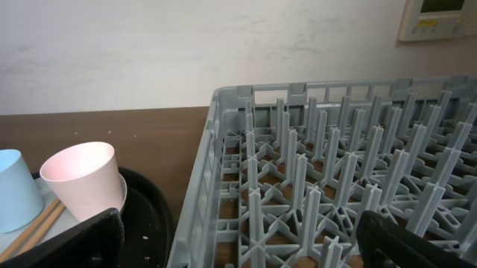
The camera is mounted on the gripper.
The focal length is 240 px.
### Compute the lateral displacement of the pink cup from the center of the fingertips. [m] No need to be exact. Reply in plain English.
The side offset from the fingertips to the pink cup works out to 0.17 meters left.

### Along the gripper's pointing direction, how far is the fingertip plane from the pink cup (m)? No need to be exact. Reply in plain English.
Projected onto the approach axis, the distance from the fingertips to the pink cup comes to 0.14 meters.

